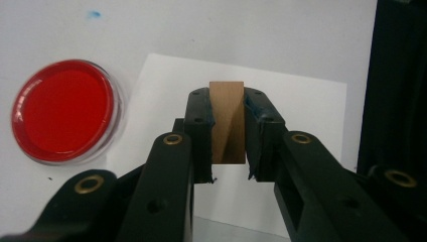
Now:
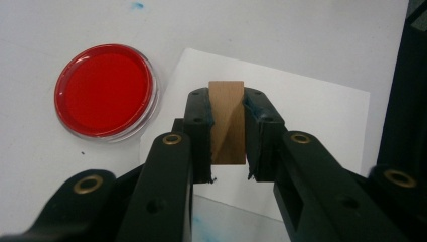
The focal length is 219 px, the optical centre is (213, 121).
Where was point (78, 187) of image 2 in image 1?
on the gripper
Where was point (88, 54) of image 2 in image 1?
[45, 74]
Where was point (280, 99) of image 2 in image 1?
hidden
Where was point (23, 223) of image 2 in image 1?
out of view
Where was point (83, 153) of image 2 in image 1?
[50, 179]
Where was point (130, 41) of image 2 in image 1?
[89, 54]
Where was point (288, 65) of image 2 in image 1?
[257, 60]
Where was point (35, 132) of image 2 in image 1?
out of view
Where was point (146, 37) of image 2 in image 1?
[106, 48]
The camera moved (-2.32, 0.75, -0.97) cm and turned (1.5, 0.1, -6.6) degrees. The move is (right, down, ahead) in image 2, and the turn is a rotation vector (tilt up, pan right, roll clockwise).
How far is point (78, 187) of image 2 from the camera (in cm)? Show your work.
Match in image 1: it moves with the camera, so can't triangulate
Depth by eye ~ 5.9 cm
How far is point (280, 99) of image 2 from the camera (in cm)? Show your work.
Match in image 1: hidden, so can't triangulate
Depth by eye ~ 17.0 cm
